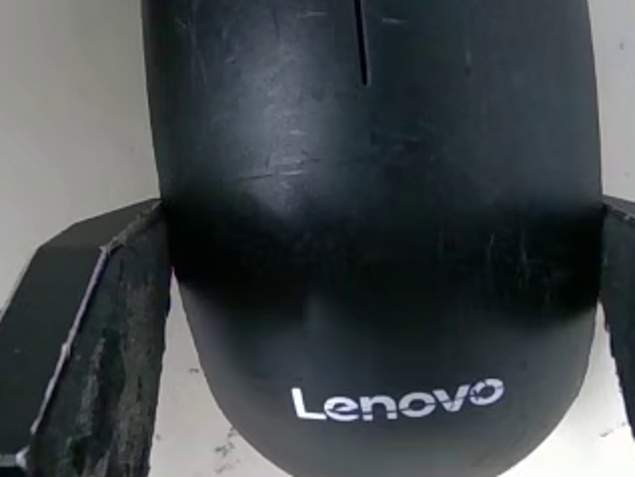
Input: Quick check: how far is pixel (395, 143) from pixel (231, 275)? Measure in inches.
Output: Approx. 1.0 in.
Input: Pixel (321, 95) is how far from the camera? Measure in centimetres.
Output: Approx. 9.3 cm.
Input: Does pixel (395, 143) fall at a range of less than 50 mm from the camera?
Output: No.
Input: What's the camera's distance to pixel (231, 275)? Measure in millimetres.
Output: Approx. 98 mm.
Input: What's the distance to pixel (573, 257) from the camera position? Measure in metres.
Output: Approx. 0.099 m.
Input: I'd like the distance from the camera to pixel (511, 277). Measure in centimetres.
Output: Approx. 9.4 cm.
